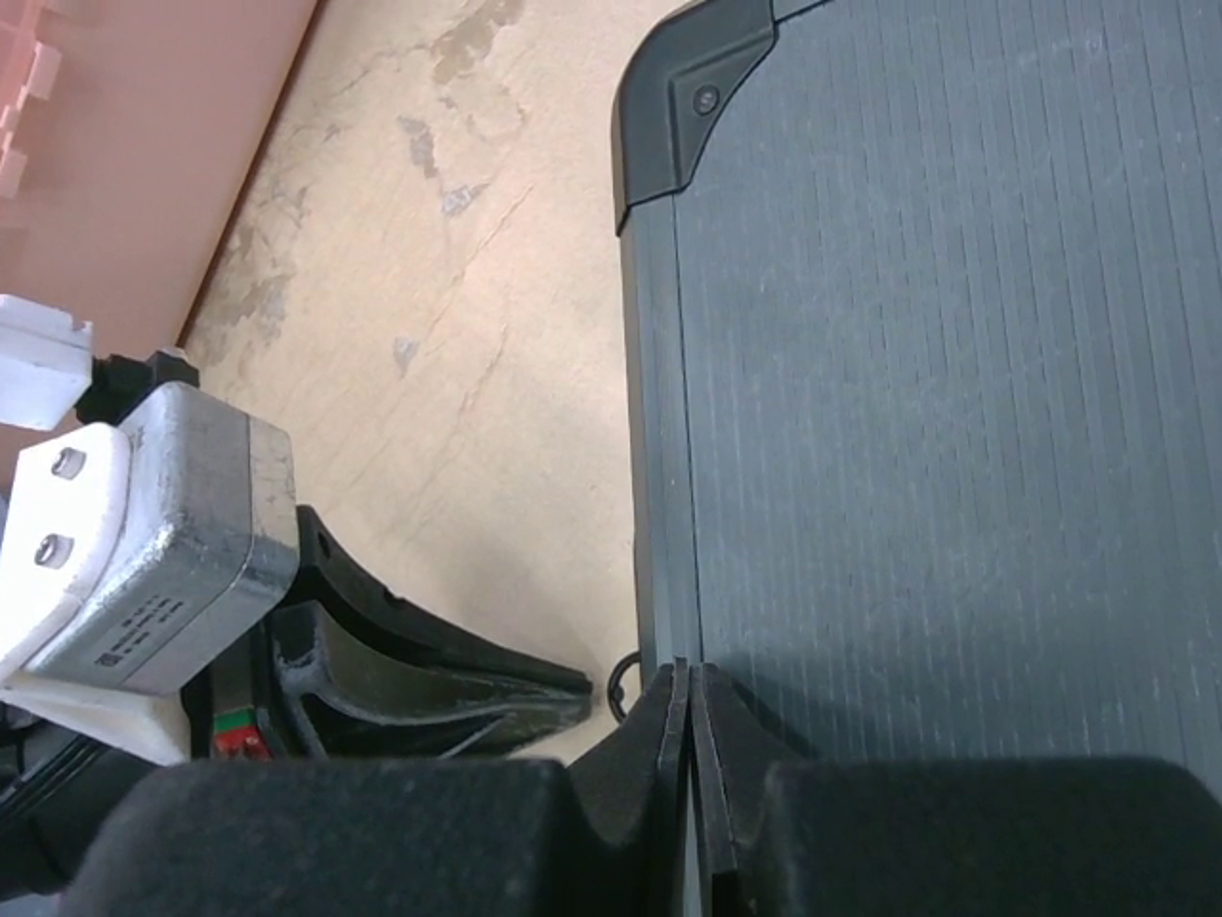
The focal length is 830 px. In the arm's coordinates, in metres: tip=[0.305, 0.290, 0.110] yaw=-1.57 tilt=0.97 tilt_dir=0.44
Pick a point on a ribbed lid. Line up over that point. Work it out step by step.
Ribbed lid: pixel (1102, 381)
Going straight down, the gripper lands at: (692, 673)
Gap right in the picture ≈ 0.068 m
Gap up in the picture ≈ 0.045 m
Picture right, in the arm's axes = (cos(yaw), sin(yaw)) = (cos(-1.57), sin(-1.57)) = (0.001, -1.000)
Picture up, in the arm's axes = (-sin(yaw), cos(yaw)) = (1.000, 0.001)
Move = gap right × picture right + gap up × picture up = 0.068 × (0.001, -1.000) + 0.045 × (1.000, 0.001) = (0.045, -0.068) m
Target = tip + move = (0.305, 0.290) + (0.045, -0.068) = (0.350, 0.222) m
Length of the move = √(0.045² + (-0.068)²) = 0.082 m
Lined up already (within 0.02 m)? 0.082 ≥ 0.02, so no
